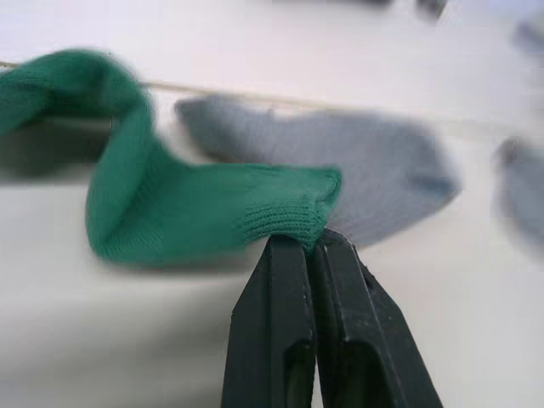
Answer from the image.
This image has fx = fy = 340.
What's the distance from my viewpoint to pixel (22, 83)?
It's roughly 97 millimeters from the lens.
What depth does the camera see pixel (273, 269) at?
69 millimeters from the camera.
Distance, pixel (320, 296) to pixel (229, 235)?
I'd say 34 millimeters.
